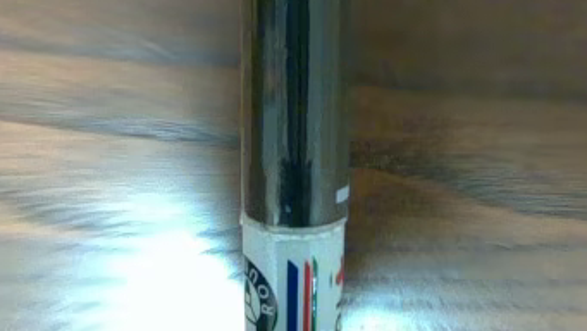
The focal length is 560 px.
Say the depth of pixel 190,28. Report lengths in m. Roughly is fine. It's roughly 0.10 m from the lens.
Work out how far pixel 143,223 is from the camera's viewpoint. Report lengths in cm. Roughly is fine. Close to 11 cm.
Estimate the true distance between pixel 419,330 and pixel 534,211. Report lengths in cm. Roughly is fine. Approximately 3 cm.
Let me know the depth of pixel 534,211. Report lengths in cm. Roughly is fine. I'd say 10 cm.
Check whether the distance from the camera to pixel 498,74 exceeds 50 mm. yes
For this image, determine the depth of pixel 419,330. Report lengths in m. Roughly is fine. 0.11 m from the camera.
